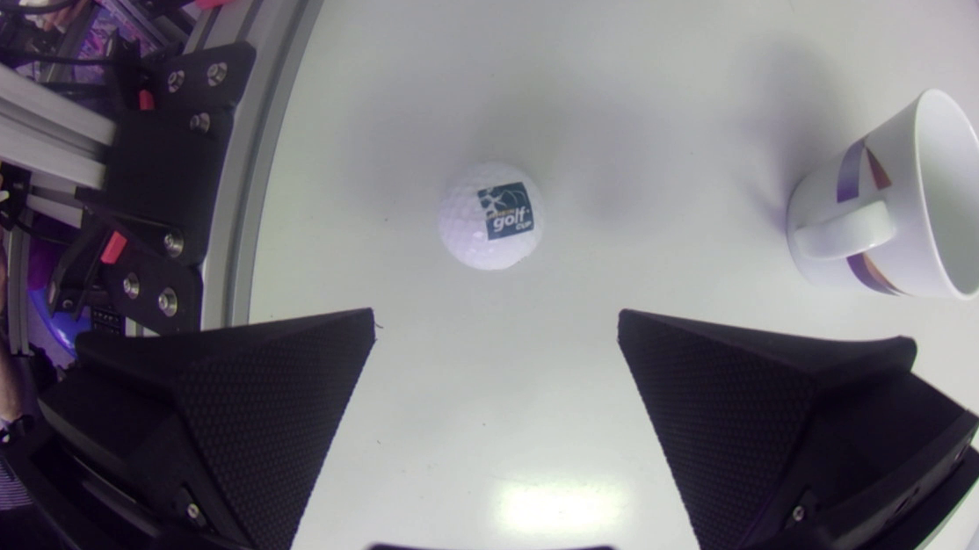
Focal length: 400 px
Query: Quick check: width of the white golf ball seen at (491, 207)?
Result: 1.6 inches
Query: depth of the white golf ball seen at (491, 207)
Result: 5.6 inches
